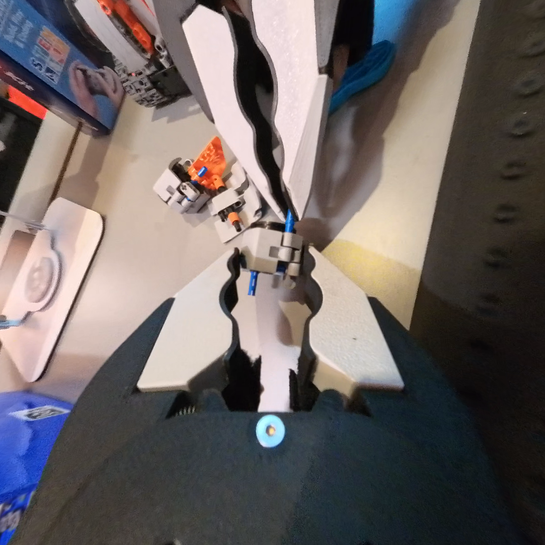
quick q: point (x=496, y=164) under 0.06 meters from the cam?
no

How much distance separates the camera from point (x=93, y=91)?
29.7 centimeters from the camera.

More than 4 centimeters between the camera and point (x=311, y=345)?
yes

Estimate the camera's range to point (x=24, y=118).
Roughly 101.0 centimeters from the viewpoint.

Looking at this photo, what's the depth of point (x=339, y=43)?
That's 9.9 centimeters.

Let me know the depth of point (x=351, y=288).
I'd say 9.7 centimeters.

